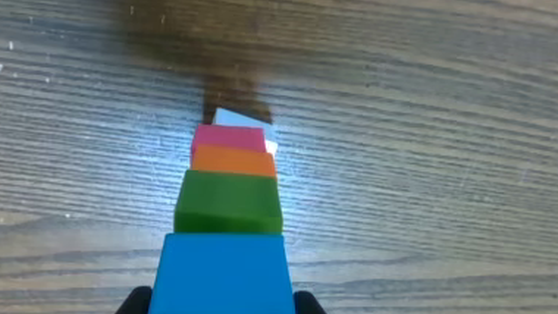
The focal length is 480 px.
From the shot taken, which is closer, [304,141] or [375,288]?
[304,141]

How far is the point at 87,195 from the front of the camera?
21.6 cm

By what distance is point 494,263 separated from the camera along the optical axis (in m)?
0.247

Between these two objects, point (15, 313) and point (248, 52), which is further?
point (15, 313)

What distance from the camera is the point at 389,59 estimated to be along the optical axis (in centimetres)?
20.9

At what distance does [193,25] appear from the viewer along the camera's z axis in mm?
196

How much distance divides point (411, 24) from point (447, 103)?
38 millimetres

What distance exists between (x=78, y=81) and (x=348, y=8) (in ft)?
0.383

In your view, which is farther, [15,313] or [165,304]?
[15,313]

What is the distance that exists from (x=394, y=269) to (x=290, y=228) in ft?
0.187

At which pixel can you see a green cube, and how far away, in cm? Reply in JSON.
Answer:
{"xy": [229, 203], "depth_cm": 12.0}

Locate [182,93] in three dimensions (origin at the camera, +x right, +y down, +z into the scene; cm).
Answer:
(-4.2, -2.7, 20.5)

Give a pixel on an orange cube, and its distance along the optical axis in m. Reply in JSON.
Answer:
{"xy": [232, 160], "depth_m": 0.141}

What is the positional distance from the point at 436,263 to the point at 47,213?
0.624ft

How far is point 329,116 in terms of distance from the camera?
21.5 centimetres

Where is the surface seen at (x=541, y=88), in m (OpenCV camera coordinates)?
(0.110, -0.029, 0.220)

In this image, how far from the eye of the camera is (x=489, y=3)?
206 mm

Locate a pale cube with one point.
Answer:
(241, 119)

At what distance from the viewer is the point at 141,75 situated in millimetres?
201

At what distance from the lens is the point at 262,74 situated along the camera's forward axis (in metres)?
0.206
